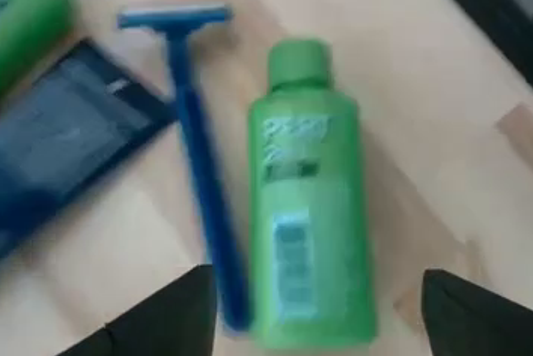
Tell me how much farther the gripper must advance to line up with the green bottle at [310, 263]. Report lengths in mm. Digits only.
27
